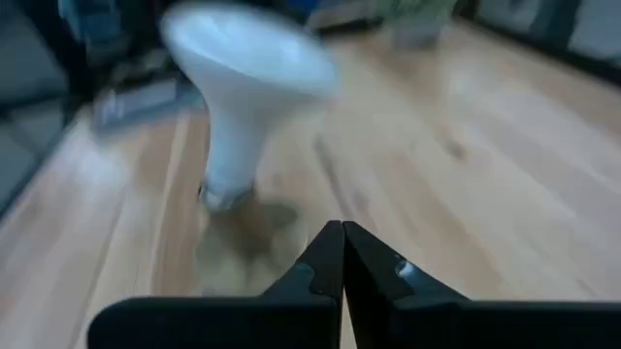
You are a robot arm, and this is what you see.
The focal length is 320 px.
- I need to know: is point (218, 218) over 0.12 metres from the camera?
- yes
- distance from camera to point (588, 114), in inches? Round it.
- 13 inches
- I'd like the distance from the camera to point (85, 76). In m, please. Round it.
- 0.57 metres
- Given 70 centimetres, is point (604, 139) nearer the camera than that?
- yes
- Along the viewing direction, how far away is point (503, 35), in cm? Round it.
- 52 centimetres
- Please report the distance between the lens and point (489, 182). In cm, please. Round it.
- 29 centimetres
